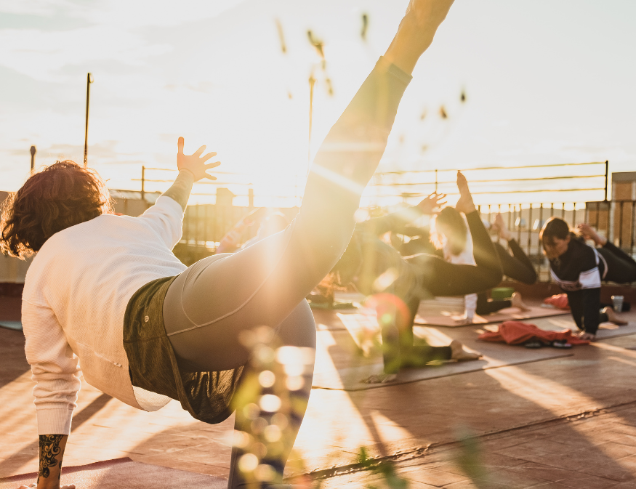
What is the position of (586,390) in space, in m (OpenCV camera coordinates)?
(2.18, 1.19, 5.45)

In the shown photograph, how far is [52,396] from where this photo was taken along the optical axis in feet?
8.05

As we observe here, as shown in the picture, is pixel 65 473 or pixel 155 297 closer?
pixel 155 297

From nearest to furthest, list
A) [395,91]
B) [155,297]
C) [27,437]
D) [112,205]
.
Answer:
1. [395,91]
2. [155,297]
3. [112,205]
4. [27,437]

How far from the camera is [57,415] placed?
2.48 metres

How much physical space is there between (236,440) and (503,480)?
1.70 meters

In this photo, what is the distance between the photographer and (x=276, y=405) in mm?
2053

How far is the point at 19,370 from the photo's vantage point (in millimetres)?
6379

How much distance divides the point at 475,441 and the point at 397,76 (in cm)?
297

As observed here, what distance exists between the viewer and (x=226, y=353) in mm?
1822

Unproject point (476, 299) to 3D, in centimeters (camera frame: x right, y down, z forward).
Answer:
(261, 91, 1104)

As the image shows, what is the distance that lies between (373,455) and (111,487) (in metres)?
1.38

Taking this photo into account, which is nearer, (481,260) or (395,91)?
(395,91)

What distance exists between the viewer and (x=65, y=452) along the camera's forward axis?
3.72 m

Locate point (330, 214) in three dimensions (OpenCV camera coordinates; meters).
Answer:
(0.03, -0.07, 1.49)

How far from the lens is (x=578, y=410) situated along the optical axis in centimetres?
473

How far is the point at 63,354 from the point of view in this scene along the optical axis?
7.61 feet

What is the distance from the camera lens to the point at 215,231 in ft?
56.4

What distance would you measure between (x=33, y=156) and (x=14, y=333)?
18520 millimetres

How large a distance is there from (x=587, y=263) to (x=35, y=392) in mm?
7735

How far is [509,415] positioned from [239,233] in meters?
4.45

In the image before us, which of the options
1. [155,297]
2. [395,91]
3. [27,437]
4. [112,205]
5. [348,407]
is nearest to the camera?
[395,91]

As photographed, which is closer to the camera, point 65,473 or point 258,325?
point 258,325
